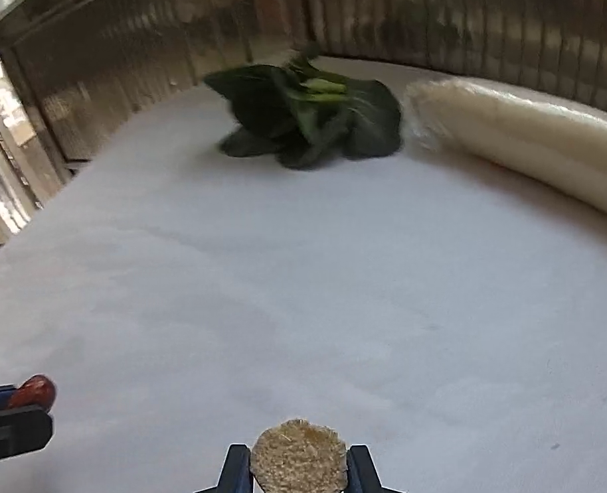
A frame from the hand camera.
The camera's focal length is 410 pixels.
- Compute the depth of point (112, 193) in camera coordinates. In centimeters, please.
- 35.3 centimeters
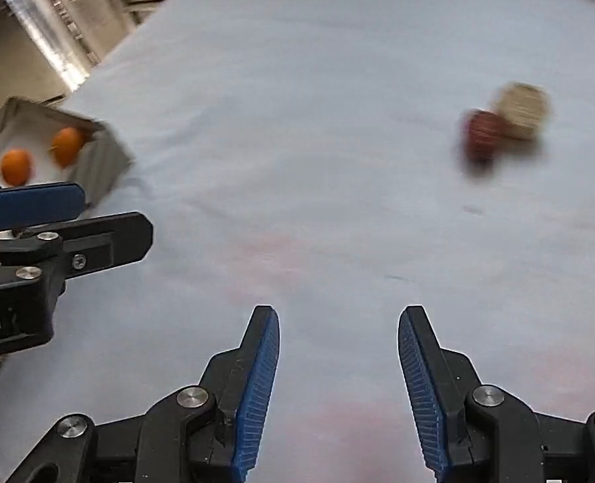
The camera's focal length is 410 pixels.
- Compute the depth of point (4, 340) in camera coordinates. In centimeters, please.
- 8.3 centimeters
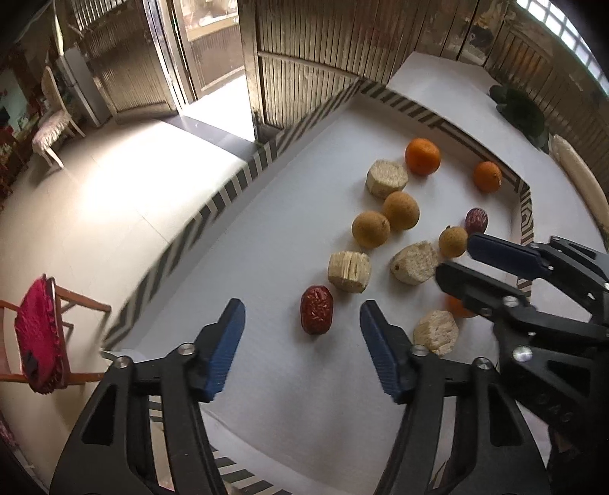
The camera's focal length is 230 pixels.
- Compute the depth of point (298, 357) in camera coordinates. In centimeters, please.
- 13.3 centimeters
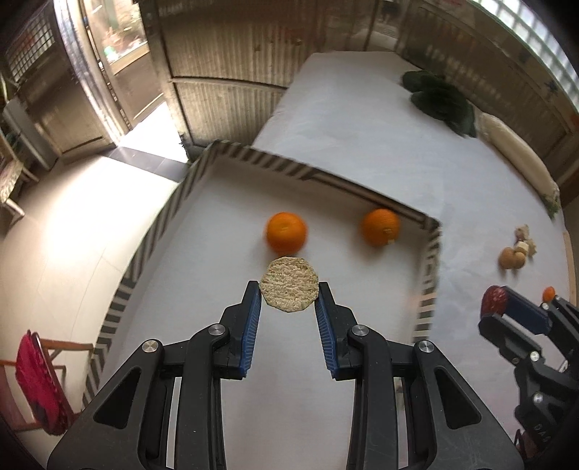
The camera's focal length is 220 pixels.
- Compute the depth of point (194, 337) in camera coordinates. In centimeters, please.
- 7.4 centimeters
